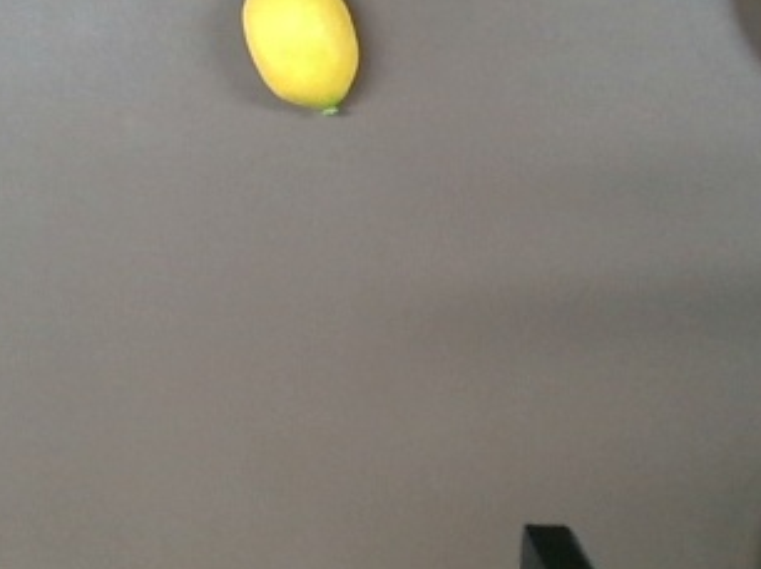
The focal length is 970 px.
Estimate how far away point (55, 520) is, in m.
0.660
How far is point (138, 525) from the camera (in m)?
0.659
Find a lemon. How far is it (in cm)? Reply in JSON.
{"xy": [299, 28], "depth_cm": 54.4}
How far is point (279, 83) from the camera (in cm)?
56.2
